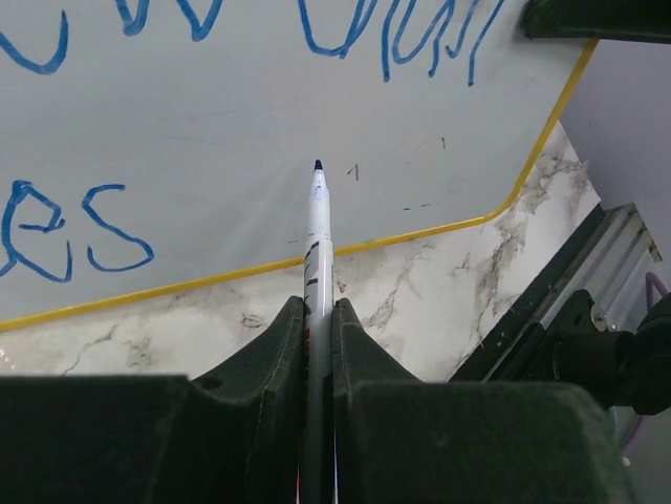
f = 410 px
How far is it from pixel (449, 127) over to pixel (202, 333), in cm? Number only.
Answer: 16.7
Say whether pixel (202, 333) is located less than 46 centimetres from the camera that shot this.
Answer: Yes.
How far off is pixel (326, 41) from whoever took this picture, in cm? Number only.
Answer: 14.1
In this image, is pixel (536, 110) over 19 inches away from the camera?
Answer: No.
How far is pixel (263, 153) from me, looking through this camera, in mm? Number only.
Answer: 165
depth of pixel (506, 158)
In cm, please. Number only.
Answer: 22.7
